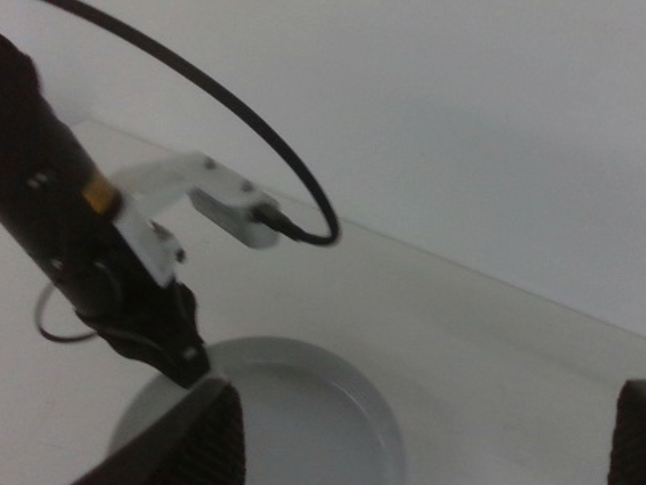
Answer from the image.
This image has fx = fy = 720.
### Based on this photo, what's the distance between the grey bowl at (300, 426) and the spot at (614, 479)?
roughly 439 mm

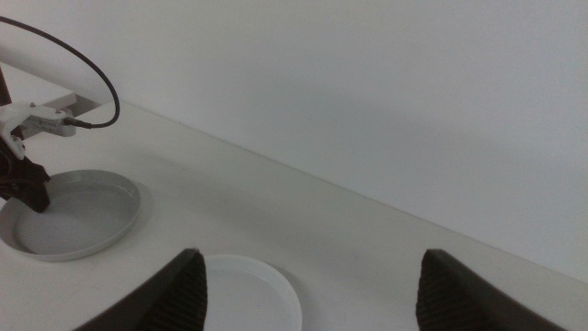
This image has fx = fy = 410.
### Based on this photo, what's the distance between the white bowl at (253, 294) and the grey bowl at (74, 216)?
roughly 292 mm

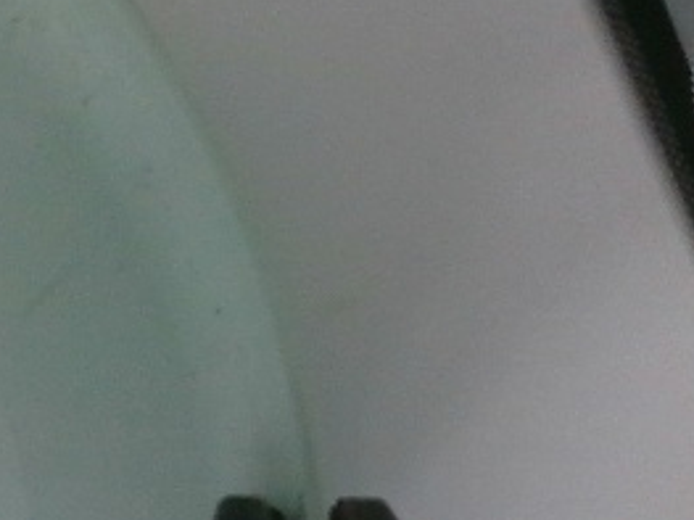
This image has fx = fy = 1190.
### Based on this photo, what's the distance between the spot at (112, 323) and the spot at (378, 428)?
roughly 36 mm

